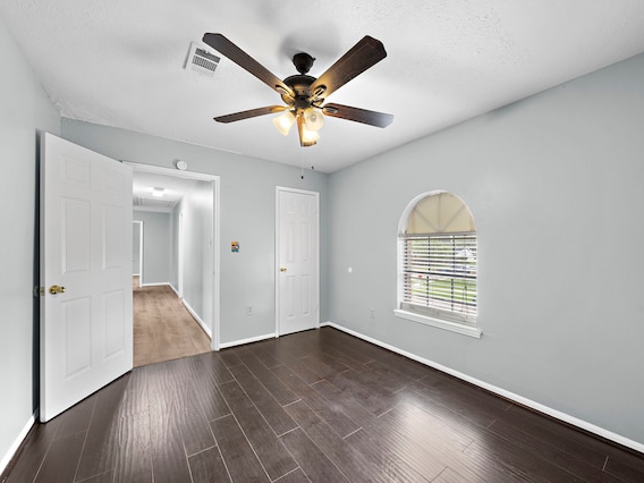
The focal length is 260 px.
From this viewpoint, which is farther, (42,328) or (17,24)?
(42,328)

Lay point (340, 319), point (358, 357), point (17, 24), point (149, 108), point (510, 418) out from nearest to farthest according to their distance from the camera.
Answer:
point (17, 24), point (510, 418), point (149, 108), point (358, 357), point (340, 319)

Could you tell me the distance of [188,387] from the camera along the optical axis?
8.42ft

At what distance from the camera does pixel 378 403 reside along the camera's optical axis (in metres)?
2.25

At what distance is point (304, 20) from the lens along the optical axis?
1.49 meters

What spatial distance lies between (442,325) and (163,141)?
3767 millimetres

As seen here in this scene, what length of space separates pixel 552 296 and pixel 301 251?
3.08 metres

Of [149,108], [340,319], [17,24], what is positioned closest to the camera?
[17,24]

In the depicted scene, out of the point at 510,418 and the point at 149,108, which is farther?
the point at 149,108

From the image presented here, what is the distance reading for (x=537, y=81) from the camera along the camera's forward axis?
196 centimetres

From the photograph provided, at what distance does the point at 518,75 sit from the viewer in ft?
6.22

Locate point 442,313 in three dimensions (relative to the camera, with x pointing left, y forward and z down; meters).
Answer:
(-1.35, 2.89, 0.80)

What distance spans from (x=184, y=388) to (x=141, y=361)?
101cm

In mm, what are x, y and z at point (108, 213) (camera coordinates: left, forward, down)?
(2064, 2644, -269)

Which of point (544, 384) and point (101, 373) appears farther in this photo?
point (101, 373)

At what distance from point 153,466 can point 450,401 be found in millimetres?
2218

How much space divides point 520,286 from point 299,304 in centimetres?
290

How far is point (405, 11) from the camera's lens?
55.7 inches

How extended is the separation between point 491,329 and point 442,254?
0.87 meters

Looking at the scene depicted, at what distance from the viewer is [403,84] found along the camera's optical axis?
2043 millimetres

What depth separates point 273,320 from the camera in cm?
392

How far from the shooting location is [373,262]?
12.0 feet

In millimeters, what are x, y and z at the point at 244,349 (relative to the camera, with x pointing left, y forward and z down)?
(994, 3457, 1399)
